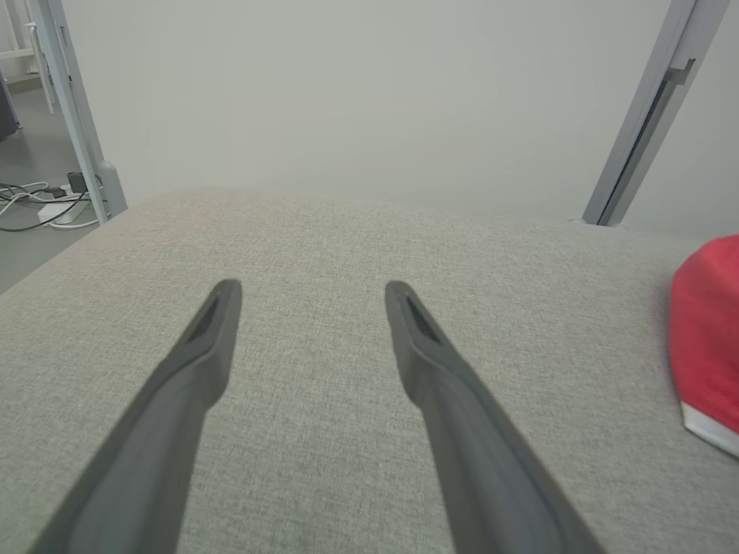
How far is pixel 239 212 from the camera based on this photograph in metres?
0.38

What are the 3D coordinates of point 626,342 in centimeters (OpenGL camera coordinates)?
(15.8, -4.1, -24.9)

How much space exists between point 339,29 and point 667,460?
639 millimetres

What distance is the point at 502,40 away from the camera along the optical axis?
556 millimetres

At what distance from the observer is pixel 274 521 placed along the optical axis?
0.15 metres

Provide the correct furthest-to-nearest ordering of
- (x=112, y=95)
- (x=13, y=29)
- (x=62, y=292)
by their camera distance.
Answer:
(x=13, y=29)
(x=112, y=95)
(x=62, y=292)

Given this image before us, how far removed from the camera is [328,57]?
0.60 m

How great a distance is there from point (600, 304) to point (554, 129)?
0.44 meters

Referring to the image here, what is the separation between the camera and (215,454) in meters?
0.17

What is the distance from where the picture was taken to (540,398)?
210 millimetres

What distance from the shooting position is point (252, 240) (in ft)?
1.06

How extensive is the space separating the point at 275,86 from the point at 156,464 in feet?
2.28

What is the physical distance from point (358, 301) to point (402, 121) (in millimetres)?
477

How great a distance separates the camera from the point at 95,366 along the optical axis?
20.3 cm

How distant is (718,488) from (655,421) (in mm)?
36

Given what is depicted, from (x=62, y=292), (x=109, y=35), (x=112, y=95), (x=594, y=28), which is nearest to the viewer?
(x=62, y=292)

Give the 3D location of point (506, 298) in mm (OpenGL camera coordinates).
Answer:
(96, -15, -277)

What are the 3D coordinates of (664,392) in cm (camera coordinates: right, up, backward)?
(16.1, -6.3, -22.0)

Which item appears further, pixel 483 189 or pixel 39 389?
pixel 483 189

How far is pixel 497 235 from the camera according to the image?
367 millimetres

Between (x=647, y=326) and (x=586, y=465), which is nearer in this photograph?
(x=586, y=465)

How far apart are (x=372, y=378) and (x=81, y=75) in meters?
0.86

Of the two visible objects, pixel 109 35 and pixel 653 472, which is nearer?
pixel 653 472
